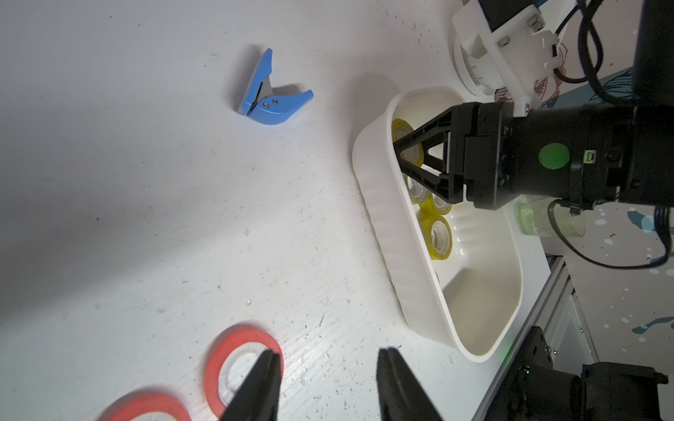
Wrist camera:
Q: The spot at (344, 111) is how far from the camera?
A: The spot at (344, 111) sits about 29.5 cm away.
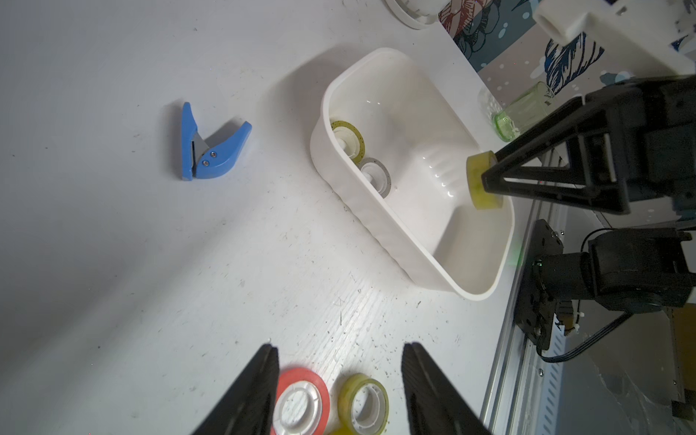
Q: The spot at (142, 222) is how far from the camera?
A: The spot at (142, 222) sits about 18.2 cm away.
